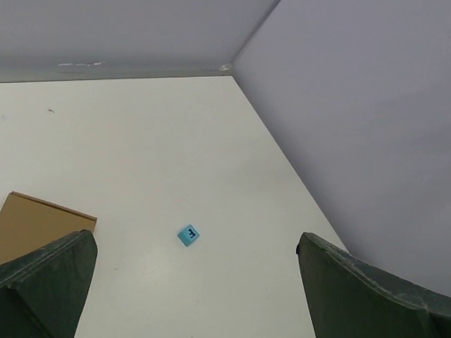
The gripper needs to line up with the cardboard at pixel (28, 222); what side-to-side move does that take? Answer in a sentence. It comes to 26 cm left.
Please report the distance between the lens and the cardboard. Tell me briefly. Around 51 cm.
